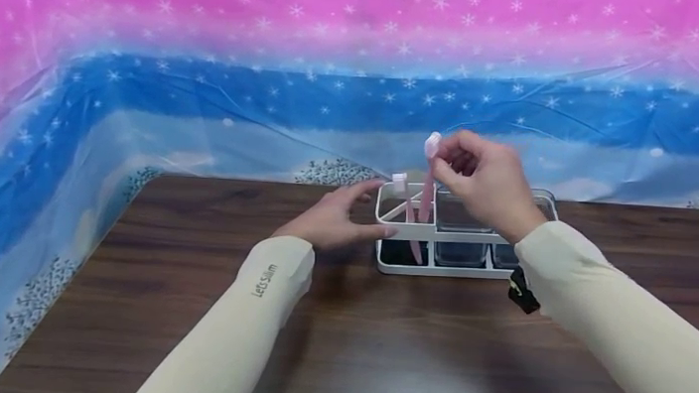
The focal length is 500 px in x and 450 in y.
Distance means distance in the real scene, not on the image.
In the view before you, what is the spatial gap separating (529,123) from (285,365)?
1.556ft

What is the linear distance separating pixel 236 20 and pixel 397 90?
22.9 cm

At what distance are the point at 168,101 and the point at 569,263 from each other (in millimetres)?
616

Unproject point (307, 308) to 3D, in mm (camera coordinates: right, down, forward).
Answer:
(-49, 150, 632)

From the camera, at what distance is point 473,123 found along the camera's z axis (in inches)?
27.68

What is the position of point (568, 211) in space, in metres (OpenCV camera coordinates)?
(0.347, 0.026, 0.759)

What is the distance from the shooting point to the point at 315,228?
554 mm

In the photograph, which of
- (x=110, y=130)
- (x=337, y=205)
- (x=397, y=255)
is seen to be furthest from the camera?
(x=110, y=130)

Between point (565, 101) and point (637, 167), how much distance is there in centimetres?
16.5

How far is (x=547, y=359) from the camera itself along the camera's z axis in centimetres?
57.1

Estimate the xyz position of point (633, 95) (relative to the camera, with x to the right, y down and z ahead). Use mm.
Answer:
(388, -152, 630)

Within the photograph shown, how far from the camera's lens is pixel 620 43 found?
58.8 cm

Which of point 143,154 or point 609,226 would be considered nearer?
point 609,226

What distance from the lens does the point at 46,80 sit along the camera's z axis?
24.58 inches

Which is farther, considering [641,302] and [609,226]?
[609,226]

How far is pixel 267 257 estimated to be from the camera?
483 millimetres

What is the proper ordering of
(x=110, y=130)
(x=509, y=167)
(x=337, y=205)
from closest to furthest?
(x=509, y=167) → (x=337, y=205) → (x=110, y=130)

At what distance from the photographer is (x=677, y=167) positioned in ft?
2.233

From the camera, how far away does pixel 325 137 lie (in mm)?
746

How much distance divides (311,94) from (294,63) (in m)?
0.053

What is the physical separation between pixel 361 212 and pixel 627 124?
400mm

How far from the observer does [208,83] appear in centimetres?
71.6

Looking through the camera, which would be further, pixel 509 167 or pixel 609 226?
pixel 609 226
